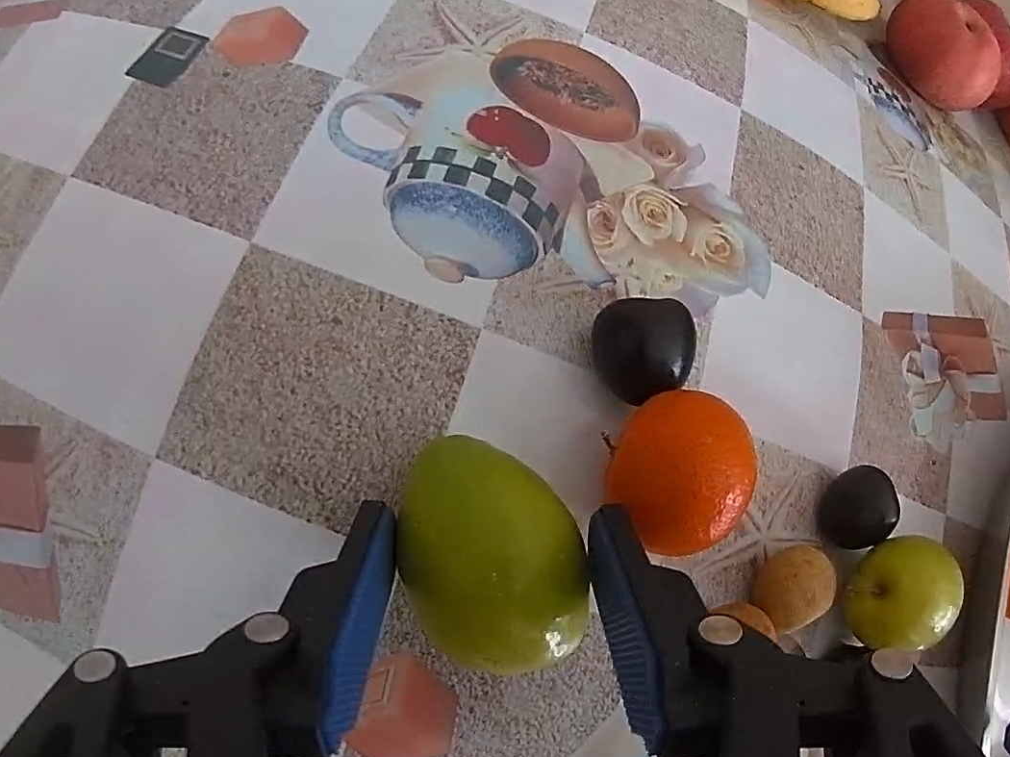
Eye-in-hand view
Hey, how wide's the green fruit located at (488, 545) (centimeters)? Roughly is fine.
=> 4 centimeters.
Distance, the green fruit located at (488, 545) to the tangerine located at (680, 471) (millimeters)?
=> 45 millimeters.
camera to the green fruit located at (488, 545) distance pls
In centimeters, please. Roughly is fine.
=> 11 centimeters.
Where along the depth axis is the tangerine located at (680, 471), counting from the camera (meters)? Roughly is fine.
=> 0.12 meters.
